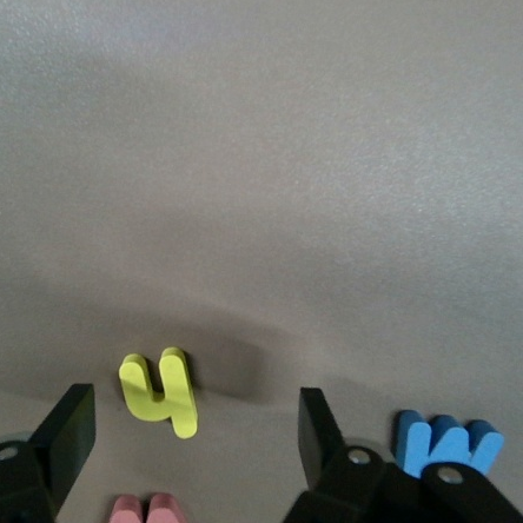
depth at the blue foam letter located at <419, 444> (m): 0.172
